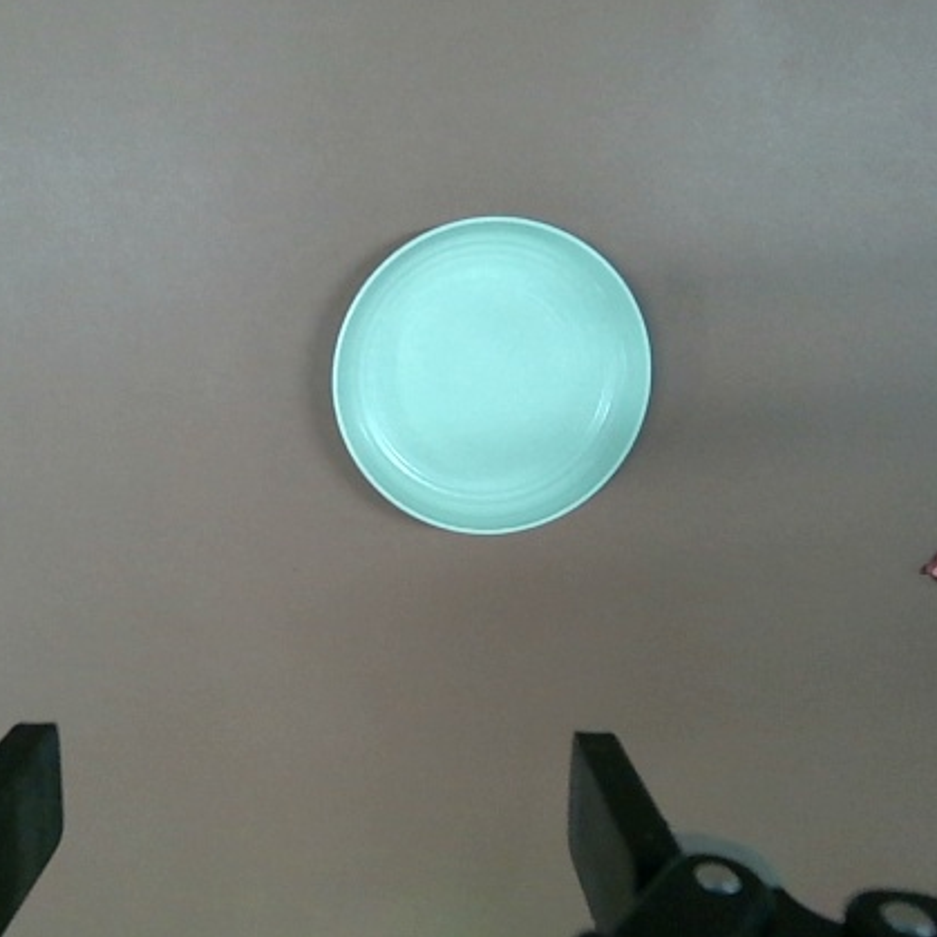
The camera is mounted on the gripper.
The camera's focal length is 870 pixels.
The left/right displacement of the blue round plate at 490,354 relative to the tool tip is 9 centimetres to the right.
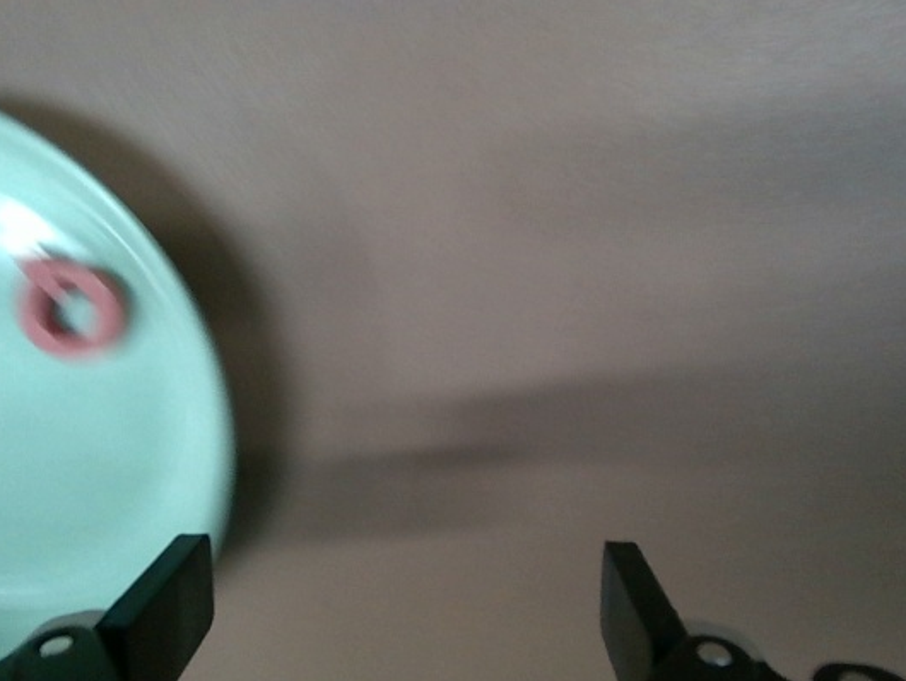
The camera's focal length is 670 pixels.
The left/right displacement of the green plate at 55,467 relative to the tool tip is 13 centimetres to the left.
